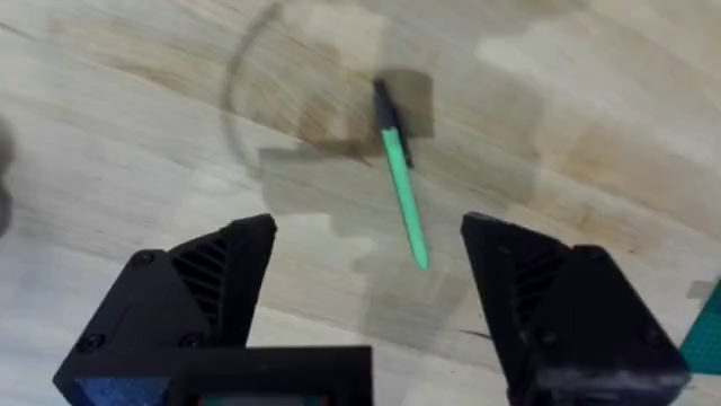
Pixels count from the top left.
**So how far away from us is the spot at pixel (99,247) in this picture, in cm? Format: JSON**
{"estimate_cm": 29.4}

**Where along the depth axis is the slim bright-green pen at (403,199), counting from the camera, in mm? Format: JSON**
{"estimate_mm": 285}

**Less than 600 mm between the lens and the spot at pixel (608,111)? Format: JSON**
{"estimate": true}

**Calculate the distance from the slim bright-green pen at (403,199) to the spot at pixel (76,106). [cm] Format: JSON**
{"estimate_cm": 21.7}

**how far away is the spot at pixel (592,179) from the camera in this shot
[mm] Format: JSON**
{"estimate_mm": 300}

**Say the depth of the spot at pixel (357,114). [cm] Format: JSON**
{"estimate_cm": 27.1}

